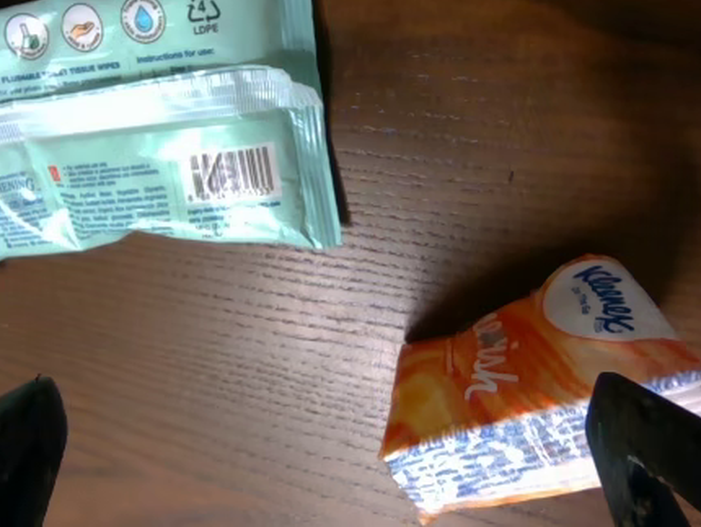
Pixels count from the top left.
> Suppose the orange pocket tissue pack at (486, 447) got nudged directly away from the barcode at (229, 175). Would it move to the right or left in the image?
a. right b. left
a
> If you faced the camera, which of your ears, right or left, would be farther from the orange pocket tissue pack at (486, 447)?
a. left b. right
b
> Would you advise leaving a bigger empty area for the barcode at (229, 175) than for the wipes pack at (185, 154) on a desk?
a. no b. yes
a
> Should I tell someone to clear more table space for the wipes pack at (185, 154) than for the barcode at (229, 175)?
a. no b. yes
b
